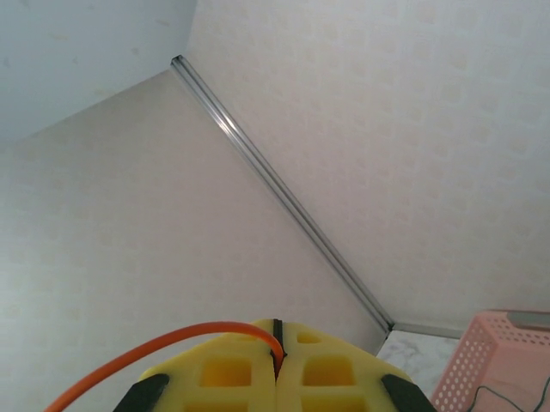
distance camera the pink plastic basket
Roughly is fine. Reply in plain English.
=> Close to 67 centimetres.
